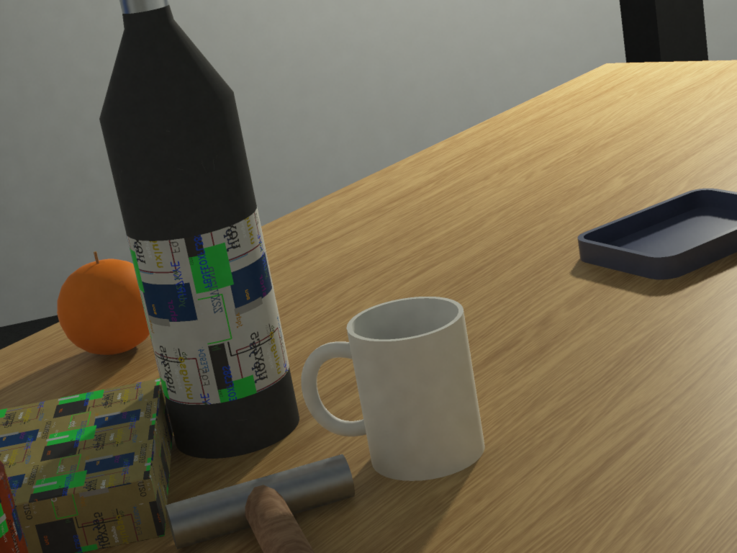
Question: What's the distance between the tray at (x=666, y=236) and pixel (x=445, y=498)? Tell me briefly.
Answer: Best guess: 0.460 m.

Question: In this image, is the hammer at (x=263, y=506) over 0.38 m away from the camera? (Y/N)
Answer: Y

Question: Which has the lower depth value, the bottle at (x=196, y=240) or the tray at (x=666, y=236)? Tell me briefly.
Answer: The bottle.

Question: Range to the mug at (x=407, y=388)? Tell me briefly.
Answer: Close to 0.819 m.

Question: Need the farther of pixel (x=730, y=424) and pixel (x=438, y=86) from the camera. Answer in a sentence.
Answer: Pixel (x=438, y=86), it's more distant.

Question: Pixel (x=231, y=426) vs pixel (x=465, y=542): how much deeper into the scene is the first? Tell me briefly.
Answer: 0.150 m, approximately.

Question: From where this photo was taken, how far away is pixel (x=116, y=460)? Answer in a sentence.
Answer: Pixel (x=116, y=460) sits about 0.845 m away.

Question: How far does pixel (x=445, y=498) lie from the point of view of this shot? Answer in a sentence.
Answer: Its depth is about 0.812 m.

